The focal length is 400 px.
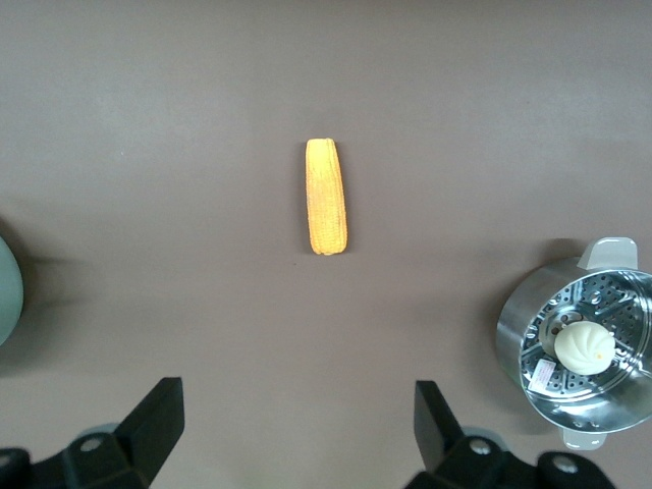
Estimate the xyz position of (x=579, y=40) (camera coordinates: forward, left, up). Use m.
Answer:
(0.520, -0.334, 0.274)

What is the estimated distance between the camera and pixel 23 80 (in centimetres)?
52.1

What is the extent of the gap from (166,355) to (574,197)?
64.6cm

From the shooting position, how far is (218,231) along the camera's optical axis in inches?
22.22

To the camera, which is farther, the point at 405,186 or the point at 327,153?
the point at 405,186

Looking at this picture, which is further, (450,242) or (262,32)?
(450,242)

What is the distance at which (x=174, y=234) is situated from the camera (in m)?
0.564

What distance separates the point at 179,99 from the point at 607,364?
2.309ft

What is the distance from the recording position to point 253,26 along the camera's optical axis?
51.2 centimetres

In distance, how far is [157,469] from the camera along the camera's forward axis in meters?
0.127

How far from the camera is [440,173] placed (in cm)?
55.2

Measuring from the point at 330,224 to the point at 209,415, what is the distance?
1.205 ft

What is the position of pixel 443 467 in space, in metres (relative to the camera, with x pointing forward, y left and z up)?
(0.098, -0.029, -0.056)

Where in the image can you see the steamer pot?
(537, 318)

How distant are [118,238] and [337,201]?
32.1 centimetres

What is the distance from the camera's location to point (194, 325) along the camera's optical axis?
592 mm

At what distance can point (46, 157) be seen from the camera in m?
0.541

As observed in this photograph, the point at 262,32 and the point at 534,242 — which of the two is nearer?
the point at 262,32
